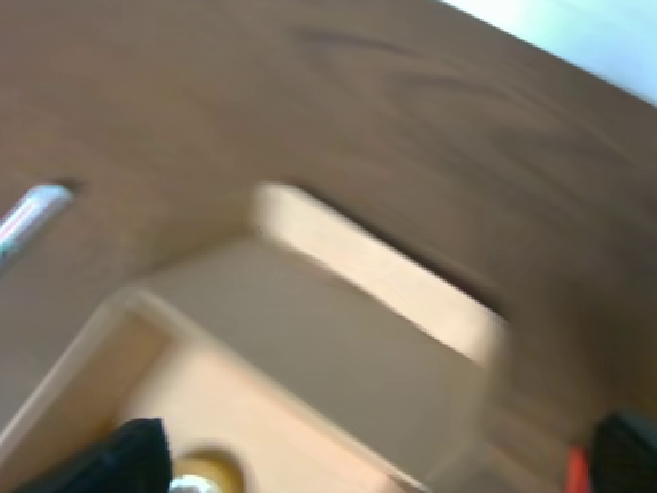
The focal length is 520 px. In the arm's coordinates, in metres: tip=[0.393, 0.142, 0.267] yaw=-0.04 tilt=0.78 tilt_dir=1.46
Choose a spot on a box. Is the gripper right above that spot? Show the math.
Box: at (306, 354)
Where the gripper would land: (355, 457)
Error right in the picture ≈ -0.029 m
Error up in the picture ≈ 0.056 m
Picture right, in the arm's axes = (cos(yaw), sin(yaw)) = (cos(-0.04), sin(-0.04)) = (0.999, -0.040)
Picture up, in the arm's axes = (-sin(yaw), cos(yaw)) = (0.040, 0.999)
Move = error right × picture right + error up × picture up = -0.029 × (0.999, -0.040) + 0.056 × (0.040, 0.999) = (-0.027, 0.057) m
Goal = tip + move = (0.393, 0.142) + (-0.027, 0.057) = (0.366, 0.199) m
Length of the move = √((-0.027)² + 0.057²) = 0.063 m
Lined up (within 0.02 m)? 0.063 ≥ 0.02, so no
